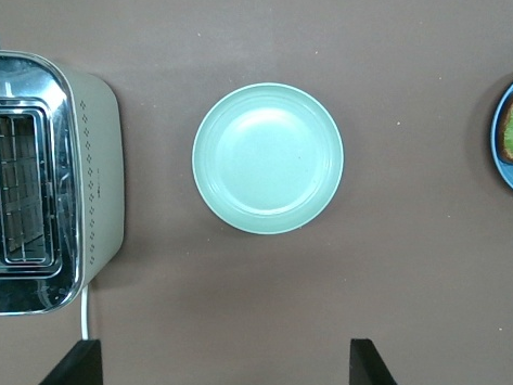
### To bring the toaster within the gripper's grasp, should the gripper travel toward the camera image's right side?
no

### Which way should the toaster slide to reach the farther side edge of the photo, left or right?
right

